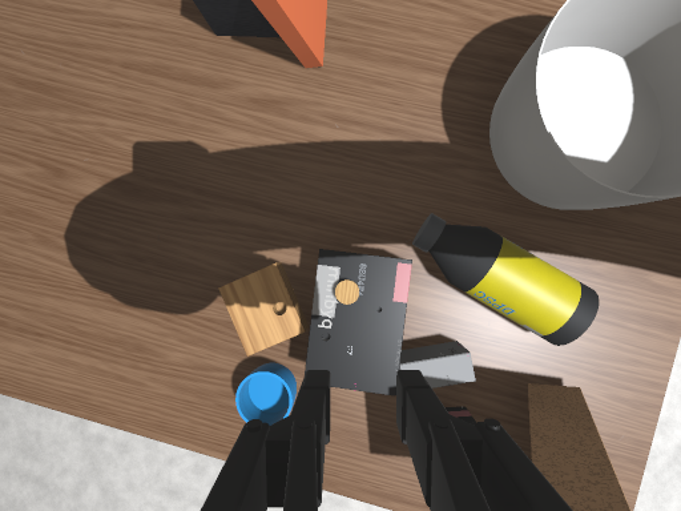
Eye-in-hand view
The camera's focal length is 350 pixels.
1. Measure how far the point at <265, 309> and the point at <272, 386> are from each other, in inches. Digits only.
2.9
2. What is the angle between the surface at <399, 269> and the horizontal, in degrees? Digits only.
0
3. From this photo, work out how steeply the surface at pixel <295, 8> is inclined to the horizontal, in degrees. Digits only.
75
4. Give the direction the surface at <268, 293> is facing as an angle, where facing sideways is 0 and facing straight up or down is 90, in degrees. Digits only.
90
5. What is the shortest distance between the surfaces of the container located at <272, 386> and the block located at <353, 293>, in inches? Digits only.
0.7
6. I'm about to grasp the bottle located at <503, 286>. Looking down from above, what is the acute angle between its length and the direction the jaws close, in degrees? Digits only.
31
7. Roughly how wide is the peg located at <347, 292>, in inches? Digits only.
0.7
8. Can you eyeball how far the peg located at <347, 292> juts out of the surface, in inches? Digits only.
0.3
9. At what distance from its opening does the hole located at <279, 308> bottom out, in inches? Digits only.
0.4
